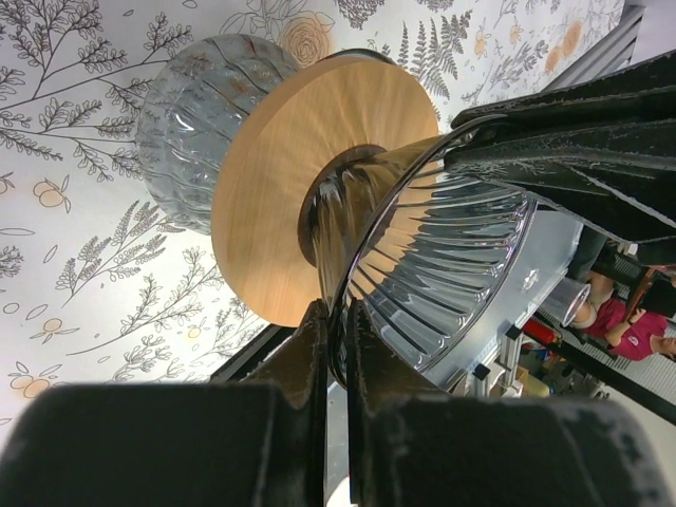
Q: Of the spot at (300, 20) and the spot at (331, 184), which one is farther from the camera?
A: the spot at (300, 20)
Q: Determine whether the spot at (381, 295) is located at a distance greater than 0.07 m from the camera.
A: yep
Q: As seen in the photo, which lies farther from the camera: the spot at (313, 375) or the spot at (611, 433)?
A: the spot at (313, 375)
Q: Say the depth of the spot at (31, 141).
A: 0.180 m
